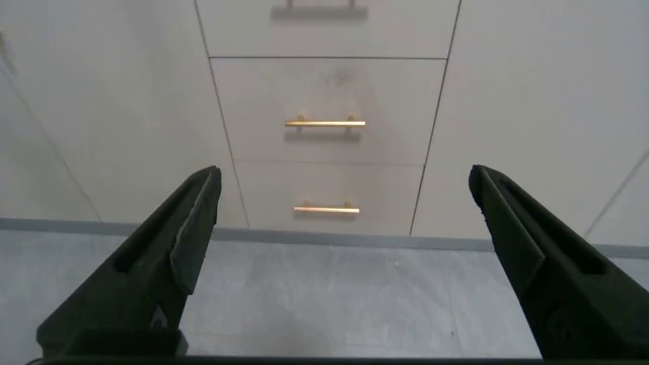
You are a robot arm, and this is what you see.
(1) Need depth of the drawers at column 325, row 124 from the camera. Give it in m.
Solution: 0.672 meters.
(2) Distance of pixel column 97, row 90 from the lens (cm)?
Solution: 66.7 centimeters.
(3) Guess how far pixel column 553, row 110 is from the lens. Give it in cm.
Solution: 65.4 centimeters.
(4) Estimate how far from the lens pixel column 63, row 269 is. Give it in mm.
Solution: 927 millimeters.
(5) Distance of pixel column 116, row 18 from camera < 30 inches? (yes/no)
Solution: Yes.
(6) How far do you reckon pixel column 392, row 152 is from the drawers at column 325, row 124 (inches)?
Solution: 6.8 inches.
